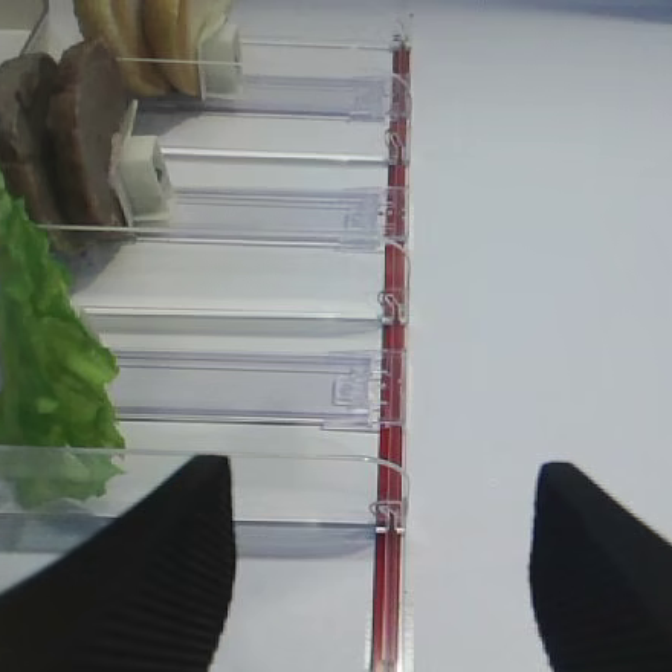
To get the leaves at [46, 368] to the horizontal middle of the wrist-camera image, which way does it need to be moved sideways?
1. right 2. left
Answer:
1. right
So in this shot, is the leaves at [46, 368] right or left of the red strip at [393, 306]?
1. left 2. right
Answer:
1. left
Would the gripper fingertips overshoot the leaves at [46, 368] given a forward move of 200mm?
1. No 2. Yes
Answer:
2. Yes
